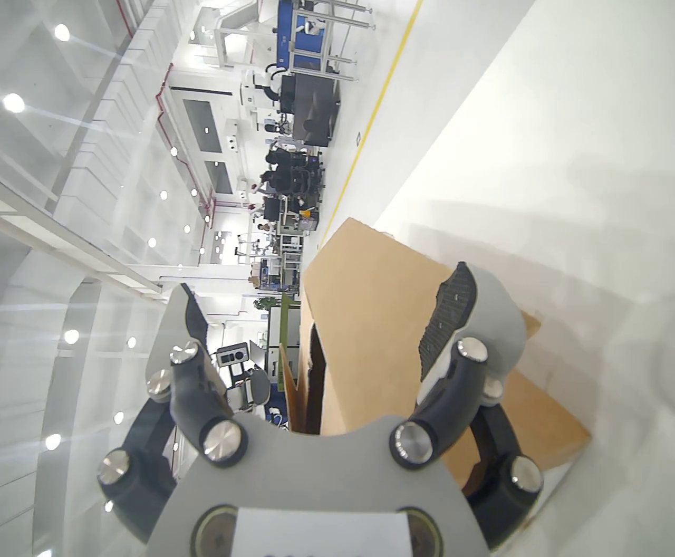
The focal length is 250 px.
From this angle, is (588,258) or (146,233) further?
(146,233)

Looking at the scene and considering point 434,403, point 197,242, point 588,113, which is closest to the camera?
point 434,403

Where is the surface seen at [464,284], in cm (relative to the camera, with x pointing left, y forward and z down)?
(-4.8, 8.7, 0.6)

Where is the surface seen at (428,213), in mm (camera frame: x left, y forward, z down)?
(-140, 348, -75)

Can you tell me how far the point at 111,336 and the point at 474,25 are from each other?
254.03 inches

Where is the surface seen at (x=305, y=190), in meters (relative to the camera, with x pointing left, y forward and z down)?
(0.412, 4.321, -1.323)

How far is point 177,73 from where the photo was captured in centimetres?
497.6

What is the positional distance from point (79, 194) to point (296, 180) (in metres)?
3.289

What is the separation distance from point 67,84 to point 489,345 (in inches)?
213.71

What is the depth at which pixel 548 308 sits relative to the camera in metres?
0.180

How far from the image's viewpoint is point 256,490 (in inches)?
1.93

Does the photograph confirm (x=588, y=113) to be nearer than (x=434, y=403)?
No

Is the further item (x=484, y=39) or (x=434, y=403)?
(x=484, y=39)

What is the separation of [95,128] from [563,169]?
5586 millimetres

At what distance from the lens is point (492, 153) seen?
237 millimetres

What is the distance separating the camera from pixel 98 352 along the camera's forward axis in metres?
4.278

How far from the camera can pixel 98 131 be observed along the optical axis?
145.22 inches

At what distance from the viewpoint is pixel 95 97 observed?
11.838ft

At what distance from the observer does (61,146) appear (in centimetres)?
325.8

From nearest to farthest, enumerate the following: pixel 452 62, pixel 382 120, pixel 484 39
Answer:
1. pixel 484 39
2. pixel 452 62
3. pixel 382 120

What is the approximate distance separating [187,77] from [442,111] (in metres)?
6.024

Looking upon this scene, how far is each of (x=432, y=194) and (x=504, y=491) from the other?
0.339 metres

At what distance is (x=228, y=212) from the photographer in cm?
689.8
